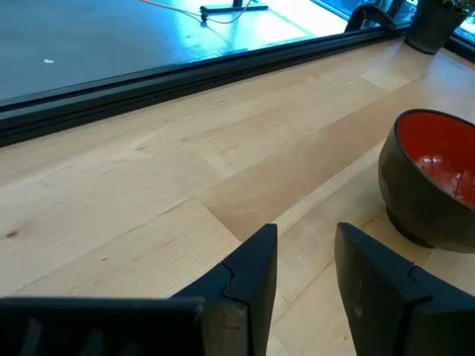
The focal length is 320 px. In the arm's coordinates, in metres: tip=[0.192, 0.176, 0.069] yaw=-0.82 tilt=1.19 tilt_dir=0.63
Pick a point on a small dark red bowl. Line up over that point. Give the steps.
Small dark red bowl: at (454, 153)
Where the gripper would land: (251, 337)
Gap right in the picture ~ 0.149 m
Gap up in the picture ~ 0.140 m
Picture right, in the arm's axes = (cos(yaw), sin(yaw)) = (cos(-0.82), sin(-0.82)) = (0.682, -0.731)
Picture up, in the arm's axes = (-sin(yaw), cos(yaw)) = (0.731, 0.682)
Move = gap right * picture right + gap up * picture up = 0.149 * (0.682, -0.731) + 0.140 * (0.731, 0.682) = (0.204, -0.013) m
Goal = tip + move = (0.192, 0.176) + (0.204, -0.013) = (0.396, 0.163) m
Distance to move = sqrt(0.204**2 + (-0.013)**2) = 0.204 m
Lined up to begin with (within 0.02 m)? 0.204 >= 0.02, so no
